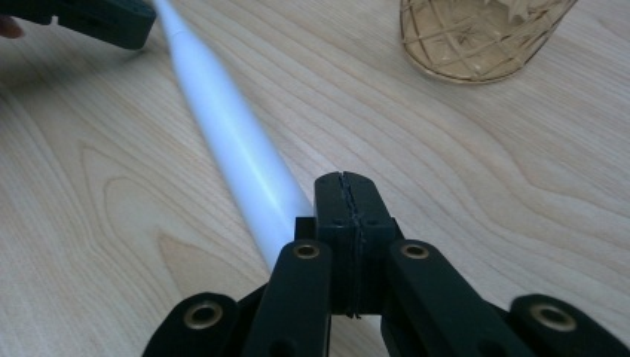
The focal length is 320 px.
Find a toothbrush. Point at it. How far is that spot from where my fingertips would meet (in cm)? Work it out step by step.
Where the fingertips would meet: pixel (339, 197), depth ≈ 11.2 cm
Toothbrush: pixel (269, 197), depth ≈ 10.4 cm
Ahead = object depth − fingertip depth = 10.4 − 11.2 = -0.8 cm
Right of the fingertips ≈ -2.3 cm
Down from the fingertips ≈ -0.1 cm
Total distance = √(ahead² + right² + down²) = √((-0.8)² + (-2.3)² + (-0.1)²) = 2.4 cm
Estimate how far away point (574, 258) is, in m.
0.120
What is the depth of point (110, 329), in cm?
12.3
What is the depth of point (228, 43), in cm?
18.7
